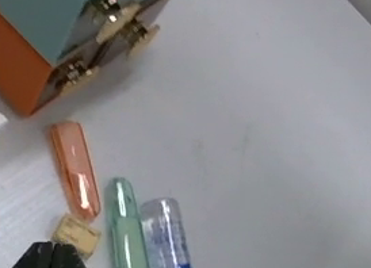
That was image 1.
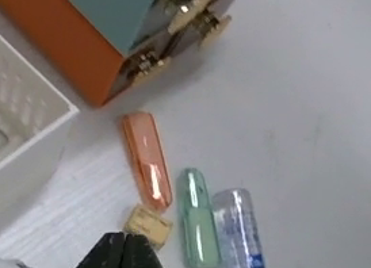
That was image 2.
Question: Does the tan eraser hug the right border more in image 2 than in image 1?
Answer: yes

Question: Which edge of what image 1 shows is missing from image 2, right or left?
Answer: right

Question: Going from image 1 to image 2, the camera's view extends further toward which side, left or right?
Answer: left

